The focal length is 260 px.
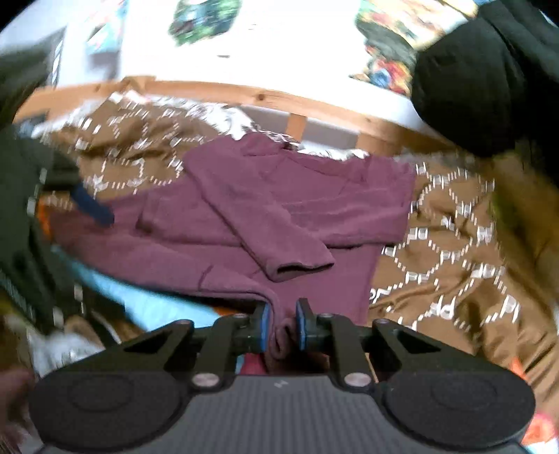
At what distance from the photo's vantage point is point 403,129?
22.33 inches

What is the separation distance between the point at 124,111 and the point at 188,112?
0.156 meters

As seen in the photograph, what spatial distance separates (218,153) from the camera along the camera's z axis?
467mm

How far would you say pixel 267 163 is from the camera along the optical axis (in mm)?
476

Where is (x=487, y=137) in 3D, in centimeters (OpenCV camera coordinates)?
(35.7, -18.6, 31.8)

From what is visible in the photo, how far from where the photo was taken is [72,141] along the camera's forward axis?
31.0cm

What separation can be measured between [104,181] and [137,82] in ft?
1.594

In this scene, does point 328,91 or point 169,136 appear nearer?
point 169,136

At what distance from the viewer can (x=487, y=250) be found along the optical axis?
0.305 metres

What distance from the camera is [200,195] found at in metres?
0.382

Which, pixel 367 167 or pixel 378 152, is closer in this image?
pixel 367 167

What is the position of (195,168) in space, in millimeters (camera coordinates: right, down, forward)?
(-157, -133, 429)

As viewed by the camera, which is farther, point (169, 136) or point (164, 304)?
point (169, 136)

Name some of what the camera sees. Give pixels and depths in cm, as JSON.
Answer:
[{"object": "wooden bed rail", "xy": [265, 97], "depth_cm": 60.3}]

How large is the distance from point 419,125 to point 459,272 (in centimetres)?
52.2

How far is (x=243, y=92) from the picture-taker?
60.5 cm

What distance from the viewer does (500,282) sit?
215 millimetres

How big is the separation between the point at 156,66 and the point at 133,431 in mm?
964
